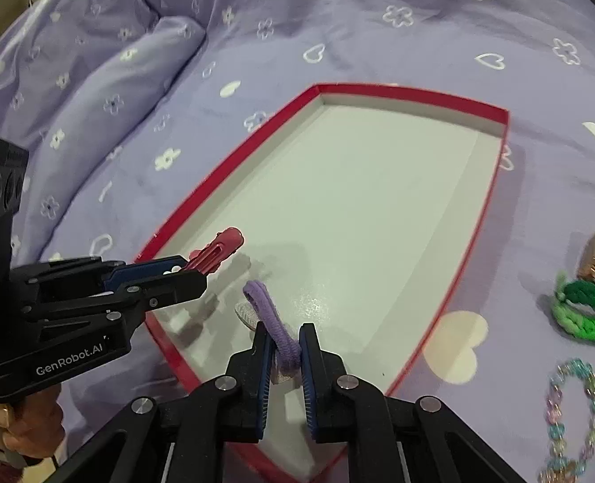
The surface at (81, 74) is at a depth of 0.446 m.
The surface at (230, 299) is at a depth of 0.181 m.
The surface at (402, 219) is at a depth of 0.170 m.
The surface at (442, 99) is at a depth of 0.195 m.
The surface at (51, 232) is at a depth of 0.383 m.
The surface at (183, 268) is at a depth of 0.169 m.
